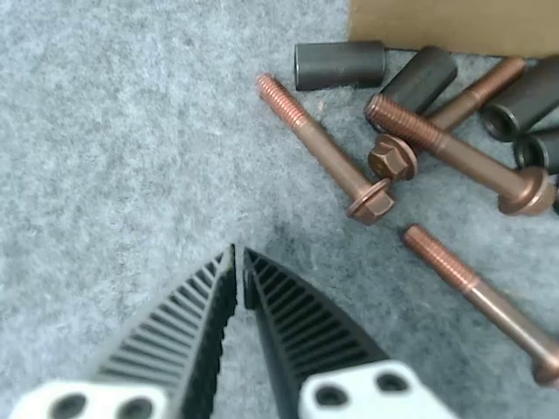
Range to point column 263, row 61? ~6.6 inches
What's the depth of the bolt seen at column 324, row 147 in this frame? ~5.8 inches
Estimate how far from the lens the box wall seen at column 453, row 22 is. ~5.6 inches
Is the sleeve seen at column 338, row 65 in excess of 10 inches from the lens? no
Along the viewing direction, how far away is point column 548, row 126? ~5.9 inches
Judge whether point column 138, row 394 lies more than 4 inches away from the camera. no
What's the spatial distance between the sleeve seen at column 338, row 65 and the bolt seen at column 324, row 147? ~1.3 inches
